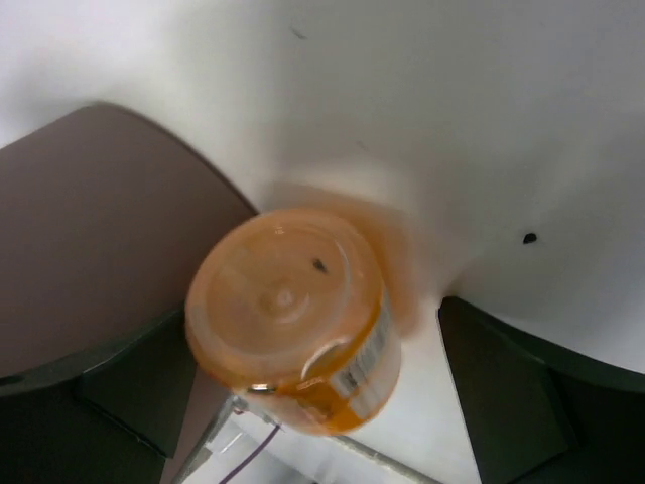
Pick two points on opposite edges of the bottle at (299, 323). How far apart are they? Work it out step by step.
Actual size ~ 5.5 cm
Edge pixels: (249, 402), (358, 233)
Size in the image = sqrt((358 - 249)**2 + (402 - 233)**2) = 201 px
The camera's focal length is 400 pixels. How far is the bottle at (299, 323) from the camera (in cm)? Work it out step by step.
Depth = focal length * actual size / size in the image = 400 * 5.5 / 201 = 10.9 cm
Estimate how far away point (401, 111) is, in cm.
9.8
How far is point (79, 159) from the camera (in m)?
0.150
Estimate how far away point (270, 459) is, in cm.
95.4
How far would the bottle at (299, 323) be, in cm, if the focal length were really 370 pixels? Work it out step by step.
Depth = focal length * actual size / size in the image = 370 * 5.5 / 201 = 10.1 cm
